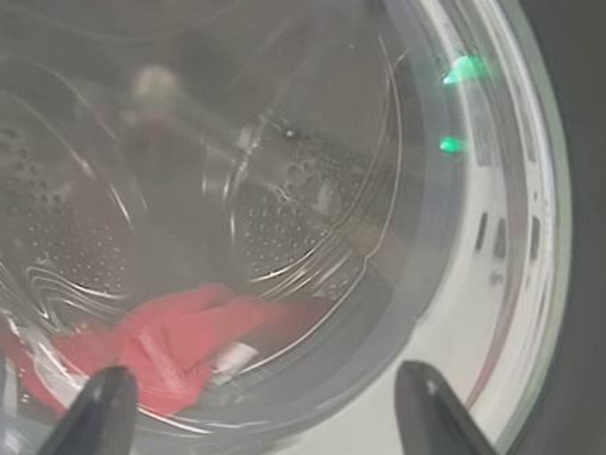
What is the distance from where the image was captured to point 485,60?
29.3 cm

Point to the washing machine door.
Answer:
[142,209]

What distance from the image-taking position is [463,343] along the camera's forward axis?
0.34m

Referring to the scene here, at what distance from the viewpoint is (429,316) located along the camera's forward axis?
348 millimetres

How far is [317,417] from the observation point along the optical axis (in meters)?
0.36

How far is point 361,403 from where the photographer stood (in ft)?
1.16
